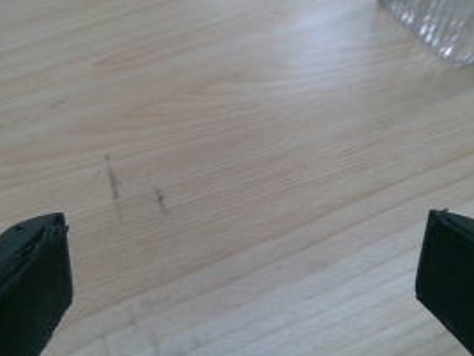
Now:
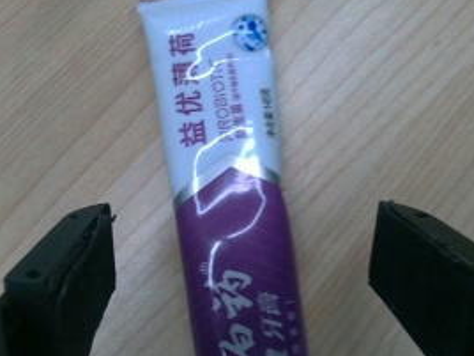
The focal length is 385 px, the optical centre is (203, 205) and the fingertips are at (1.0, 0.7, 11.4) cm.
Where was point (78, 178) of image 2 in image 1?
[422, 195]
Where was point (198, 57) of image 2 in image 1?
out of view
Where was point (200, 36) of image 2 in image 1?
out of view
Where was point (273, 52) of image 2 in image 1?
out of view
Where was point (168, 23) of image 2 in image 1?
out of view
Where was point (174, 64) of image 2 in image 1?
out of view
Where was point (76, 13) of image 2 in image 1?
[436, 101]
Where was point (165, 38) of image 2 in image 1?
out of view
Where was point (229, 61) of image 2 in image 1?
out of view
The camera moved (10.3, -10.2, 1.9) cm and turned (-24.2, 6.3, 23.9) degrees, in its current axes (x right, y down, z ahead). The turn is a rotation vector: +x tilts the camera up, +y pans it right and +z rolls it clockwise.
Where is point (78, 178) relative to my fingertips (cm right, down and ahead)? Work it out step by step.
In image 1: (422, 195)
Lens distortion: small
Without the rotation = (422, 195) rotated by (24.2, -6.3, -23.9) degrees = (338, -63)
Shift in x = 338 − 78 = 260 px
Pixels from centre = 338 − 203 = 135 px
Depth = (focal length × move right − pixels from centre × move ahead) / shift = (385 × 10.3 − 135 × 1.9) / 260 = (3965.5 − 256.5) / 260 = 3709 / 260 = 14.3 cm
Right of the camera = (x − centre x) × depth / focal length = (78 − 203) × 14.3 / 385 = -4.6 cm
Down from the camera = (y − centre y) × depth / focal length = (178 − 205) × 14.3 / 385 = -1.0 cm
Offset = (right, down, depth) − fingertips = (-4.6, -1.0, 14.3) − (1.0, 0.7, 11.4) = (-5.6, -1.7, 2.9) cm
Between the fingers? no
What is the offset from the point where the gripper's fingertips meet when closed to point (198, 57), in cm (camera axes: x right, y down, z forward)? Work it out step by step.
In image 1: out of view, so can't triangulate
Depth by eye ≈ 12.2 cm
Right of the camera = (x − centre x) × depth / focal length = (198 − 203) × 12.2 / 385 = -0.2 cm
Down from the camera = (y − centre y) × depth / focal length = (57 − 205) × 12.2 / 385 = -4.7 cm
Offset = (right, down, depth) − fingertips = (-0.2, -4.7, 12.2) − (1.0, 0.7, 11.4) = (-1.2, -5.4, 0.8) cm
Between the fingers? no
